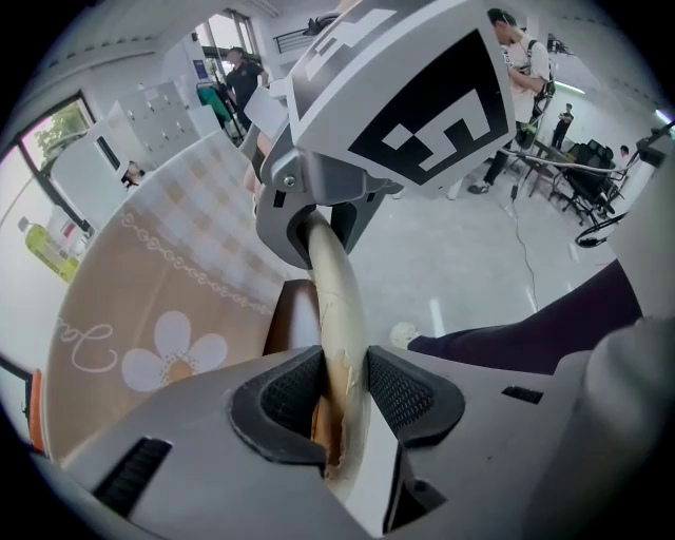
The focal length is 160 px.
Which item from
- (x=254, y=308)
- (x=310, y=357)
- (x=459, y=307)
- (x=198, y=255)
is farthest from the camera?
(x=459, y=307)

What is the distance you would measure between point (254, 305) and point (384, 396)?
1.243ft

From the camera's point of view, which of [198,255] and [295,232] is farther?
[198,255]

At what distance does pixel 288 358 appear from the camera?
0.087 meters

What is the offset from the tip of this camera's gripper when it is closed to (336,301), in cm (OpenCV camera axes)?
(-1.0, -3.1, 0.1)

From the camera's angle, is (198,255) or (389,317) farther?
(389,317)

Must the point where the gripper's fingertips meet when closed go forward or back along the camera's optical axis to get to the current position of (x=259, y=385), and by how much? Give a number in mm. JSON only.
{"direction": "back", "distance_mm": 54}

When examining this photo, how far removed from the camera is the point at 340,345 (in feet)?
0.328

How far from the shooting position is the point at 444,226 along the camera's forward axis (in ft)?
3.188

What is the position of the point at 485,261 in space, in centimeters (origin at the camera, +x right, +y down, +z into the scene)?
(92.7, -5.8, 81.1)

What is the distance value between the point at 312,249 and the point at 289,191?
58 millimetres

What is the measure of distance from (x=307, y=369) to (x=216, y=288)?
0.994 feet

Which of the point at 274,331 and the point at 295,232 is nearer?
the point at 295,232

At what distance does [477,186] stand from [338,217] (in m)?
1.676

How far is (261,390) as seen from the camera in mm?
53

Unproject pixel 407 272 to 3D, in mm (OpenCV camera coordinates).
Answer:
(381, 14, 862)

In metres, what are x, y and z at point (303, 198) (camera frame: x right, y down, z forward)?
(-0.025, -0.049, 0.102)

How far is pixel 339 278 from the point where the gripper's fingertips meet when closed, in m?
0.048

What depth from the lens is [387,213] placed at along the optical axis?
42.68 inches

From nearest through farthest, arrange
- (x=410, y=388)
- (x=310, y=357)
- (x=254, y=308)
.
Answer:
(x=410, y=388) → (x=310, y=357) → (x=254, y=308)

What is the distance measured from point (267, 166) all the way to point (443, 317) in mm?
907

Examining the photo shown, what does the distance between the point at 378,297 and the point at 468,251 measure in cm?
68.3

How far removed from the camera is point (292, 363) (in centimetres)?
8.2

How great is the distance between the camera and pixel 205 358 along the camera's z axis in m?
0.227

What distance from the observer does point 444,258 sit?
86.7 cm

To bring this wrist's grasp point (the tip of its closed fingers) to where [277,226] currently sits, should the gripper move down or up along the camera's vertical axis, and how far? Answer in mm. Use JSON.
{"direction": "up", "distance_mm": 88}

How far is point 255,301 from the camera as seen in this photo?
38.2 cm
